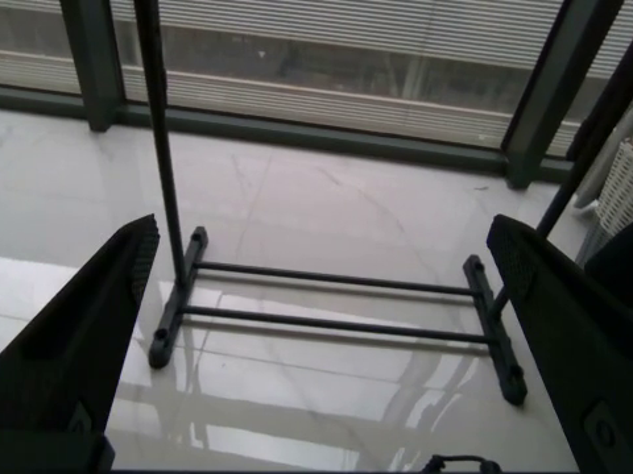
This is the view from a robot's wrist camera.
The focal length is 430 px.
The camera sees pixel 396,98 at a depth of 1.50m.
When pixel 435,174 and pixel 99,194 are compared by distance to the camera, the closer is pixel 99,194.
By my estimate, pixel 420,378 is 0.88m from the camera.
